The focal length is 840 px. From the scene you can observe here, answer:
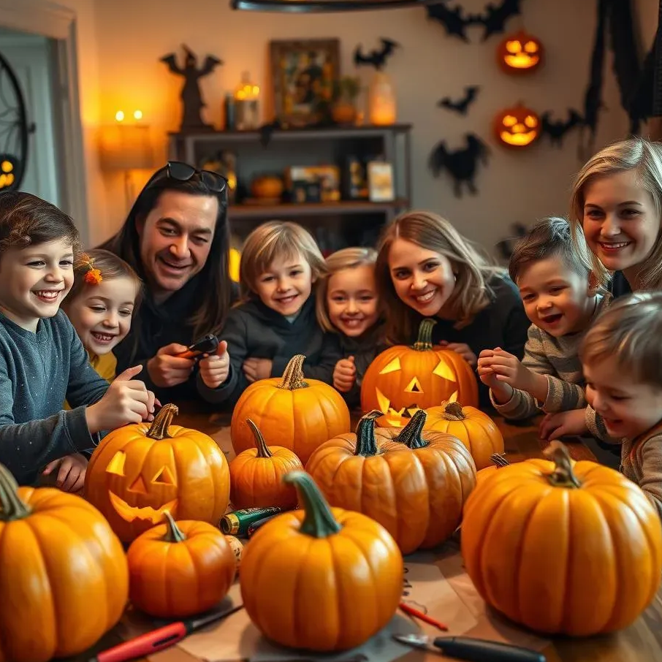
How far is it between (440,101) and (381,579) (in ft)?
19.7

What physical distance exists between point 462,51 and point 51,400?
5597 millimetres

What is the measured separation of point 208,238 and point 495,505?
1524mm

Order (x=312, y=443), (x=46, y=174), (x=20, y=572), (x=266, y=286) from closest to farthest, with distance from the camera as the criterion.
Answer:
(x=20, y=572), (x=312, y=443), (x=266, y=286), (x=46, y=174)

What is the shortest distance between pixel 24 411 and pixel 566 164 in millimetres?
5743

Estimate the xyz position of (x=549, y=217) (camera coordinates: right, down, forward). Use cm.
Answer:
(55, -29, 213)

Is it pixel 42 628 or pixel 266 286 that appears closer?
pixel 42 628

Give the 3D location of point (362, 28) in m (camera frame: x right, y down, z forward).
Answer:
(0.25, -2.36, 6.59)

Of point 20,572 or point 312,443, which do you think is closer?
point 20,572

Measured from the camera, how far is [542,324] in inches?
80.7

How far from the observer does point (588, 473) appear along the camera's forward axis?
1.21 metres

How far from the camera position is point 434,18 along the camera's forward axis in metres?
6.54

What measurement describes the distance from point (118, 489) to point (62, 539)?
35 centimetres

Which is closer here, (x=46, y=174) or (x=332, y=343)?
(x=332, y=343)

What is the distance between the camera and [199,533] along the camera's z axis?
1225 millimetres

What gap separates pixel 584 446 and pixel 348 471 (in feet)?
2.49

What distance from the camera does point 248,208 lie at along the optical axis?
20.2 ft

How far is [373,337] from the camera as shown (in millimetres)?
2427

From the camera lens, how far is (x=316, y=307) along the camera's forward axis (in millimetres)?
2455

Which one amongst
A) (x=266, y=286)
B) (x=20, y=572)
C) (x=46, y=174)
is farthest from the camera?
(x=46, y=174)

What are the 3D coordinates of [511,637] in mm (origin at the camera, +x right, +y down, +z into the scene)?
(239, 407, 1124)

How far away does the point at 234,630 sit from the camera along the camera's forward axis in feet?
3.74

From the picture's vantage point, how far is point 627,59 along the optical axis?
585 centimetres
